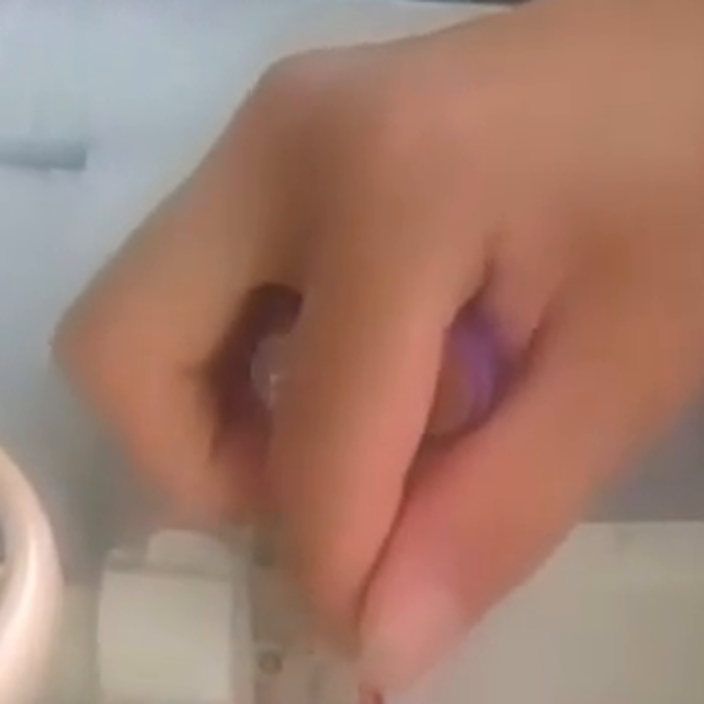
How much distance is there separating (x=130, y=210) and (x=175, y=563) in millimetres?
98

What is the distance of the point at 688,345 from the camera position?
0.723 feet

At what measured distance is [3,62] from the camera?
316 mm

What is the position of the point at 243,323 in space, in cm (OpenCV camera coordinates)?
(-1.5, -0.4, 21.7)

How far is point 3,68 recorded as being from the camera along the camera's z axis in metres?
0.32

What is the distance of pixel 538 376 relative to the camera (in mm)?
215

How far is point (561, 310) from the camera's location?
21.5cm

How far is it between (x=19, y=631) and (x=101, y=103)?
0.14 metres

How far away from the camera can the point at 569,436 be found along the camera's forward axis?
216 millimetres

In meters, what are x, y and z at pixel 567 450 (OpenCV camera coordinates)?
(0.028, 0.013, 0.216)

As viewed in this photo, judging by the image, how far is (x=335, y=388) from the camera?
0.20 m

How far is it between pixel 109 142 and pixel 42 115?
0.049ft

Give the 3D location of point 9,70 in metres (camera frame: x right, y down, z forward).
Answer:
(-0.069, -0.057, 0.315)

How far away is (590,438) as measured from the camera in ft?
0.71

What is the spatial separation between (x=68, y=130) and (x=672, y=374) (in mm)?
141

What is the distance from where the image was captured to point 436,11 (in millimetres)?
338
